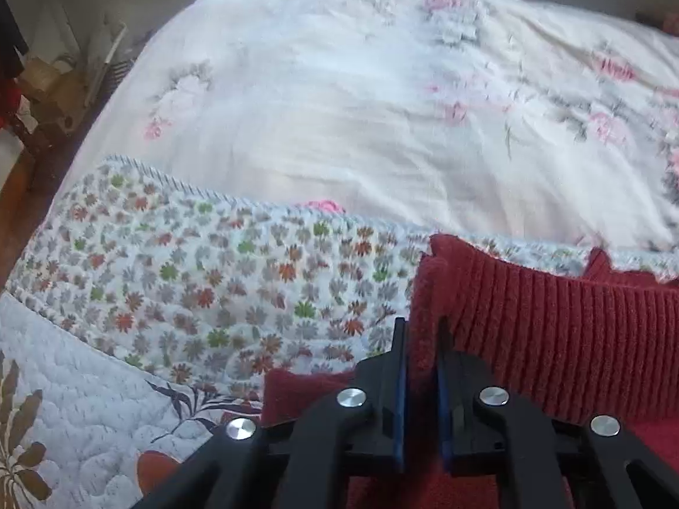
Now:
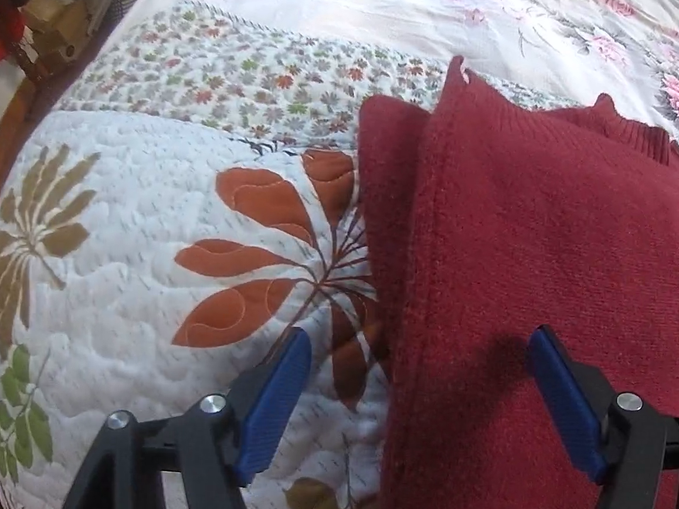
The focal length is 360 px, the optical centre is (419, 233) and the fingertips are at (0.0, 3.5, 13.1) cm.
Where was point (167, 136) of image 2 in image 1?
[94, 380]
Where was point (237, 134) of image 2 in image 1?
[160, 378]
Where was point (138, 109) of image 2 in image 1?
[69, 328]
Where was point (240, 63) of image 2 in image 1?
[158, 270]
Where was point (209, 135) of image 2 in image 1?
[132, 381]
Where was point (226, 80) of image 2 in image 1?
[145, 297]
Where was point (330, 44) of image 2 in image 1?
[261, 222]
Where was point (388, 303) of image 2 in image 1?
out of view
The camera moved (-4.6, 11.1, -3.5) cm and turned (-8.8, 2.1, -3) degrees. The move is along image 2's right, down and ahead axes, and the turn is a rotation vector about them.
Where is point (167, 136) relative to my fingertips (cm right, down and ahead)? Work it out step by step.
Same point in image 1: (94, 380)
Lens distortion: too large to triangulate
Depth ≈ 16.5 cm
Right of the camera ≈ -14.6 cm
Down from the camera ≈ -5.6 cm
Offset = (right, down, depth) - fingertips = (-14.6, -5.6, 16.5) - (0.0, 3.5, 13.1) = (-14.6, -9.1, 3.4) cm
Would the fingertips close on that exact spot? no
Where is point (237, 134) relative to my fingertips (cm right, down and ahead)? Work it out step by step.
Same point in image 1: (160, 378)
Lens distortion: too large to triangulate
Depth ≈ 19.3 cm
Right of the camera ≈ -11.1 cm
Down from the camera ≈ -6.0 cm
Offset = (right, down, depth) - fingertips = (-11.1, -6.0, 19.3) - (0.0, 3.5, 13.1) = (-11.1, -9.5, 6.2) cm
Would the fingertips close on that exact spot? no
